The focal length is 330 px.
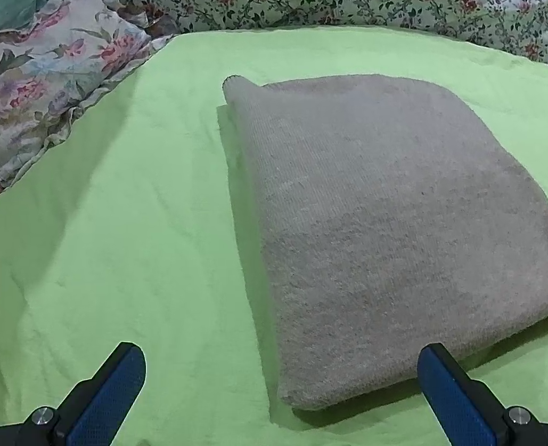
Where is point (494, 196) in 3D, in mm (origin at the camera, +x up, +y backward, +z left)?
(23, -203, -160)

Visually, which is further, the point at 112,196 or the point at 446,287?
the point at 112,196

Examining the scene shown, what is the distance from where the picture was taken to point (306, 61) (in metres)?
0.42

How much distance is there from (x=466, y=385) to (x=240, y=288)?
0.17 m

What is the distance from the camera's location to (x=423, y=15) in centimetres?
46.6

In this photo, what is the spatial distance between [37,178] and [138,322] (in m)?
0.28

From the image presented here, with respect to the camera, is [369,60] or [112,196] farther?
[369,60]

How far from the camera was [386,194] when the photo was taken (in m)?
0.20

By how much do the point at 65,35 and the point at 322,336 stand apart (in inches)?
21.71

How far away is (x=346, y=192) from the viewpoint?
20.0cm

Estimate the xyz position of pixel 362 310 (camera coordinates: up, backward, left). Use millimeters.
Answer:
(-46, -165, -46)

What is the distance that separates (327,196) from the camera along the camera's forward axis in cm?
20.0

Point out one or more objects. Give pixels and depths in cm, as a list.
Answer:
- frilled floral pillow [22, 105]: 34.5 cm
- green sheet [86, 233]: 27.3 cm
- grey knitted garment [389, 233]: 18.5 cm

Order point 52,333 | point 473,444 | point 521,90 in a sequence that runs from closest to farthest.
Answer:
point 473,444, point 52,333, point 521,90

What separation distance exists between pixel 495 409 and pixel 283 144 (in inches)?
8.11

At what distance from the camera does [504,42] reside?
459 mm

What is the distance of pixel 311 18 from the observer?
0.51 metres

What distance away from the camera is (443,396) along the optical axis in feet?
0.27
